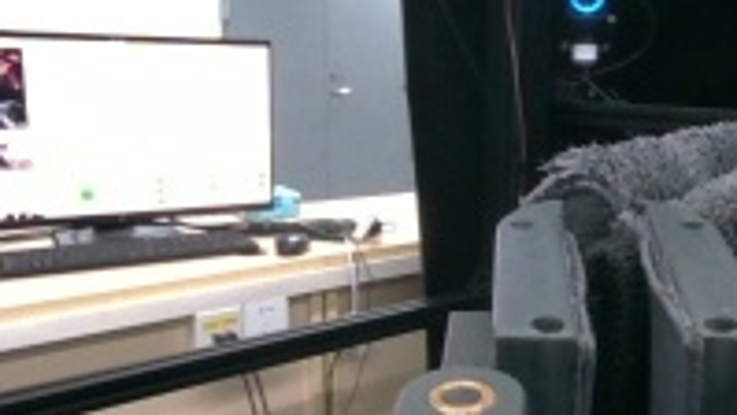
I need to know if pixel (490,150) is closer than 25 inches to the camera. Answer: no
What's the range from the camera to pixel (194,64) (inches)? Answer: around 67.1 inches
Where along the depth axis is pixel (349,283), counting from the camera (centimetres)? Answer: around 158.7 centimetres
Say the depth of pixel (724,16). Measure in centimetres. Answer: around 114.6 centimetres
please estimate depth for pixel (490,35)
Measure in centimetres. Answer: around 131.9 centimetres
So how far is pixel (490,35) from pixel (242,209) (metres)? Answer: around 0.723 metres
